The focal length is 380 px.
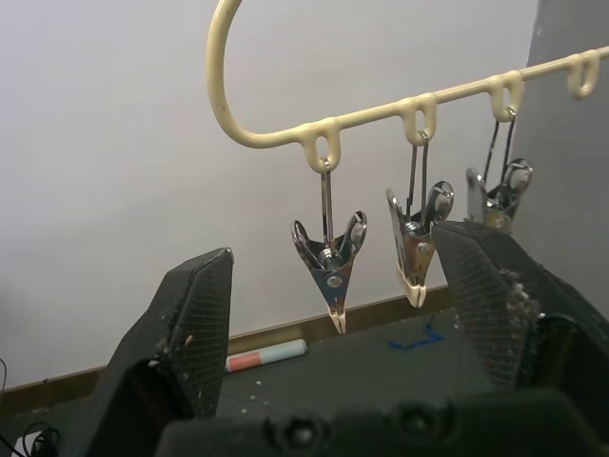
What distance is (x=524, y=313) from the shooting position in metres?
0.06

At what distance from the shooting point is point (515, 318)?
67 millimetres

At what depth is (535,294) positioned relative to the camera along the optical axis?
6.5 centimetres

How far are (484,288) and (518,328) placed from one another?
0.01 meters

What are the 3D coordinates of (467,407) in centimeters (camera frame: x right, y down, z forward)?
(2.2, 2.6, 5.2)

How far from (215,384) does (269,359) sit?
0.95 metres

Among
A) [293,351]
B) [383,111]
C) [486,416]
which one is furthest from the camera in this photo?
[293,351]

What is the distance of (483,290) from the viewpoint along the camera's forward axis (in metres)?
0.08

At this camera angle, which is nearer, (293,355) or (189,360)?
(189,360)

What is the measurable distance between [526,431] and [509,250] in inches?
1.42

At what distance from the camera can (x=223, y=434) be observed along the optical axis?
5.5cm

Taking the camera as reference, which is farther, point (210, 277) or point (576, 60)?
point (576, 60)

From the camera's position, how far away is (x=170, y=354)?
6.4cm

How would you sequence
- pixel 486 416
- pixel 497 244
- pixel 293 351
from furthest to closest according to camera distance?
pixel 293 351, pixel 497 244, pixel 486 416

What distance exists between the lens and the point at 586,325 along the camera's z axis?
0.06 meters

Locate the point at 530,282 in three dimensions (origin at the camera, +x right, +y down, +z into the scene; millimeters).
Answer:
(40, 11, 67)

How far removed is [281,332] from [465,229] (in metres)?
0.97

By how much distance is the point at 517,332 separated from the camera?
0.07 metres

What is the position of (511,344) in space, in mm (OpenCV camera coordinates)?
(37, 22, 68)

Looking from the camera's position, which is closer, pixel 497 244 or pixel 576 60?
pixel 497 244

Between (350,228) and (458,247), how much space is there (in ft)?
0.48

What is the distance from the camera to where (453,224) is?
0.10 m

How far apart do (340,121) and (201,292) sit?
15.8cm
